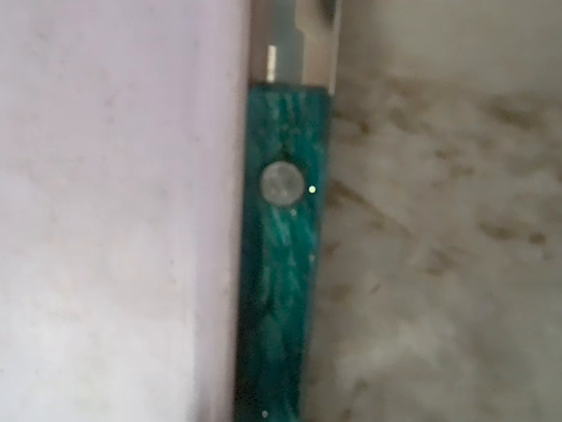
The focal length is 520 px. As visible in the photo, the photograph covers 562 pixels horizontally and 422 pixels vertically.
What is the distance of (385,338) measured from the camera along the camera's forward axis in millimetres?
90

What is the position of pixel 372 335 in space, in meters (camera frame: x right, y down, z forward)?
(0.015, 0.019, 0.090)

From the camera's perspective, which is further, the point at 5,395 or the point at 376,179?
the point at 5,395

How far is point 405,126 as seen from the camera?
0.254 ft

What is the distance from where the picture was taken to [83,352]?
98mm

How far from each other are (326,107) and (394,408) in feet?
0.17

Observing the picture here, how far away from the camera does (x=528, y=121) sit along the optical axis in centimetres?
7.5

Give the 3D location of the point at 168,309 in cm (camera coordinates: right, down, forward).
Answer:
(-2.0, 1.6, 9.2)

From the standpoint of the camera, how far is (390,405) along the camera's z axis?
0.309 ft

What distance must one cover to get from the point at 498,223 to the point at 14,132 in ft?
0.26

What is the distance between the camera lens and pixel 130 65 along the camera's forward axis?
78 mm

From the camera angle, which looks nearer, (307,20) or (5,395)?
(307,20)

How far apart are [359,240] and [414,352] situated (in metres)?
0.02

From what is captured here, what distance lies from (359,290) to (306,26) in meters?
0.04

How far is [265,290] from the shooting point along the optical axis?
79mm

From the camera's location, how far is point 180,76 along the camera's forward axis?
7.8cm

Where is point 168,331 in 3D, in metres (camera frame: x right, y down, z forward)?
(-0.020, 0.019, 0.094)

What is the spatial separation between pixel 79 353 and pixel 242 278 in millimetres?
41

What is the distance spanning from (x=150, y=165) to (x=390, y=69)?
0.04m

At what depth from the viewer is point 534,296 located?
0.08 metres

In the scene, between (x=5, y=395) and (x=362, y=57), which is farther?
(x=5, y=395)
